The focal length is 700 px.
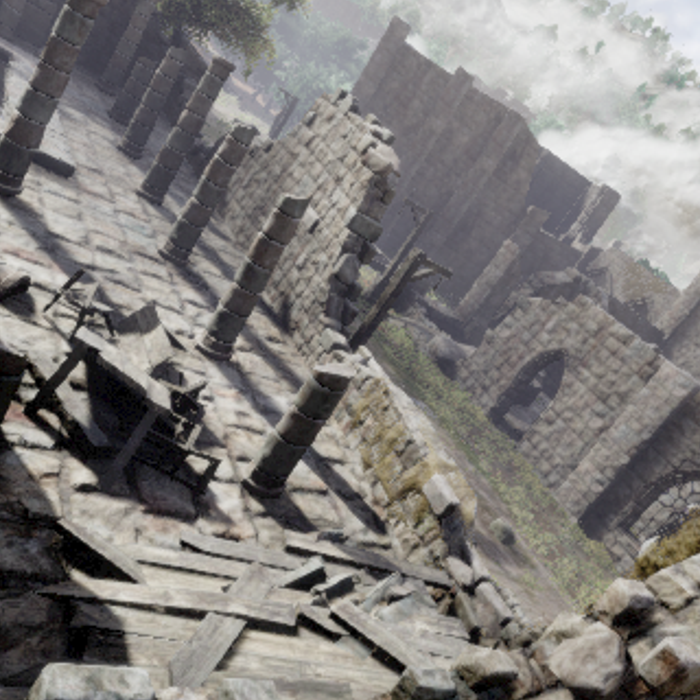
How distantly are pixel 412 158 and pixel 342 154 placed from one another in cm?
3156

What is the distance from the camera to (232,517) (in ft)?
31.0

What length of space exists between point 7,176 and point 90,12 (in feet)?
10.9

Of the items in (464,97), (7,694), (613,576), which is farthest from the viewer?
(464,97)

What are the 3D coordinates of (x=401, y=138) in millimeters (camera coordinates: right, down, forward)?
(3644, -13959, 46859)

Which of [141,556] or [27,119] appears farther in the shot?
[27,119]

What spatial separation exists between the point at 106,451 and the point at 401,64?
41852mm

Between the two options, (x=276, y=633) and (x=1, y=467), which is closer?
(x=276, y=633)

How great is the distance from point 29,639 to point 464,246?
4500 cm

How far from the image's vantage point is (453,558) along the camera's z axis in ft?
34.3

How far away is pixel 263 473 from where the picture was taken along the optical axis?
10.1m

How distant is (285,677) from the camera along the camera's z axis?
259 inches

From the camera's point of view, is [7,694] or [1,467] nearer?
[7,694]

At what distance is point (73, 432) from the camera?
8991mm

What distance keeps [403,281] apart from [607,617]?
43.7ft

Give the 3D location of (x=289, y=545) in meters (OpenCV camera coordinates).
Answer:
(-0.72, 2.50, 8.93)

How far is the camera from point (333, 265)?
15418mm

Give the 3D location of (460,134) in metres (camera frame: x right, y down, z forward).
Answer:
(7.55, -14.26, 46.49)

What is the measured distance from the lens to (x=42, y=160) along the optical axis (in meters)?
15.9

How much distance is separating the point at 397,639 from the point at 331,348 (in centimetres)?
774

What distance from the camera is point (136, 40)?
25900 mm

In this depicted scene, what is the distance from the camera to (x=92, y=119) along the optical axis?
22.3 meters

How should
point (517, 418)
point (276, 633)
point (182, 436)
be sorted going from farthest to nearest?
point (517, 418) → point (182, 436) → point (276, 633)
